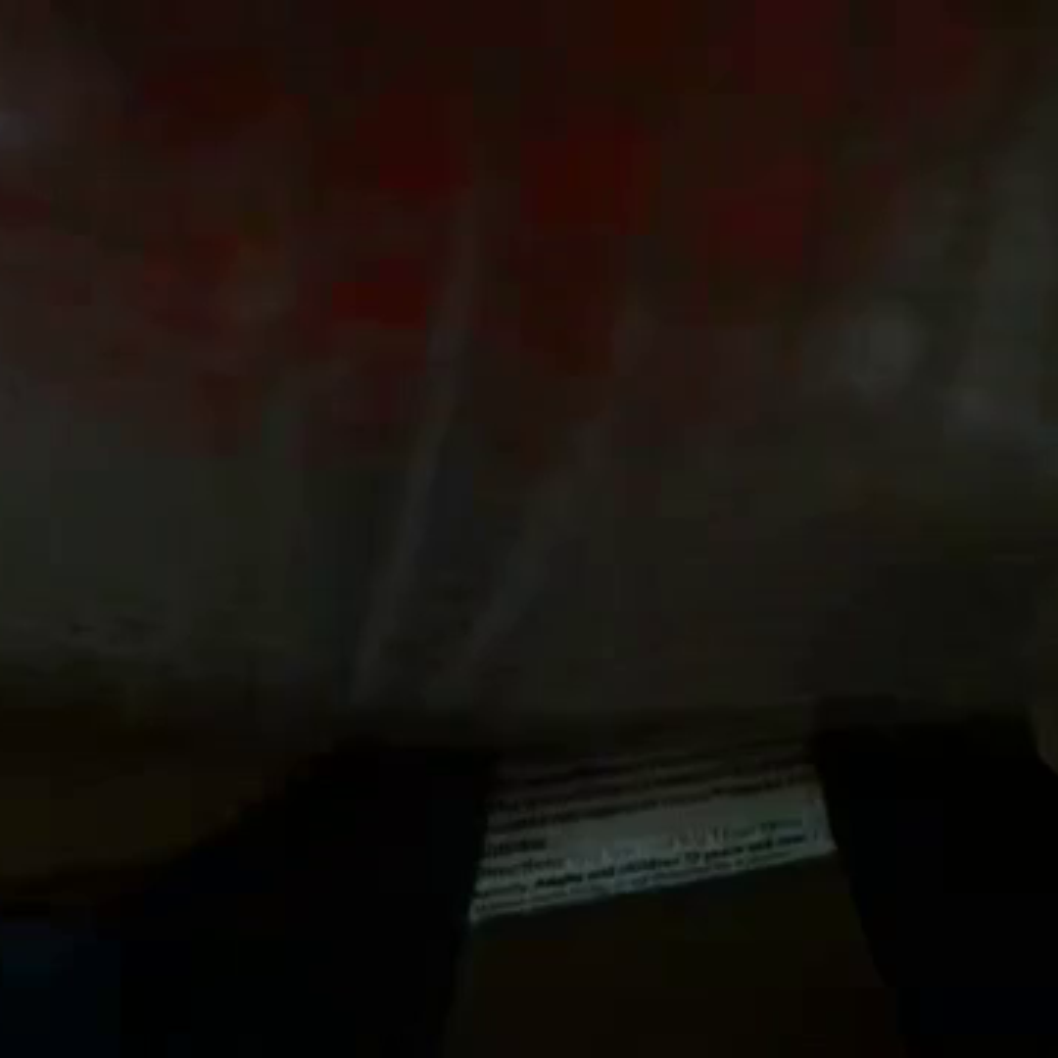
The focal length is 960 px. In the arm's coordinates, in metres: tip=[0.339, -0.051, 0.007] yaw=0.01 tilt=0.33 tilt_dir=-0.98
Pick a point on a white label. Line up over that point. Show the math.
White label: at (639, 830)
Spot straight below the gripper: (662, 703)
Offset right in the image ~ -0.005 m
Offset up in the image ~ -0.007 m
Image right, in the arm's axes = (cos(yaw), sin(yaw)) = (cos(0.01), sin(0.01)) = (1.000, 0.010)
Image up, in the arm's axes = (-sin(yaw), cos(yaw)) = (-0.010, 1.000)
Move = offset right * image right + offset up * image up = -0.005 * (1.000, 0.010) + (-0.007) * (-0.010, 1.000) = (-0.005, -0.007) m
New position = tip + move = (0.339, -0.051) + (-0.005, -0.007) = (0.334, -0.058) m
Distance to move = sqrt((-0.005)**2 + (-0.007)**2) = 0.009 m
Already lined up (within 0.02 m)? 0.009 < 0.02, so yes
